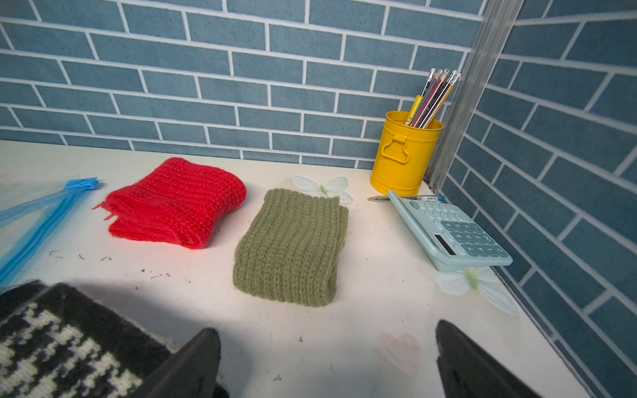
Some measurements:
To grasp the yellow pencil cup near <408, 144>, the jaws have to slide right.
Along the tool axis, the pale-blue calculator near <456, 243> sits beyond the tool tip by 7.0 in.
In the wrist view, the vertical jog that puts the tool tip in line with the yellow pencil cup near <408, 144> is 0.4 in up.
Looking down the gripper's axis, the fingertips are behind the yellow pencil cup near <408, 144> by 11.6 in.
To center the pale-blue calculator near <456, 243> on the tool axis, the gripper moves 6.9 in to the right and 3.3 in down.
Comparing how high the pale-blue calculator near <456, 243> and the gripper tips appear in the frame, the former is higher.
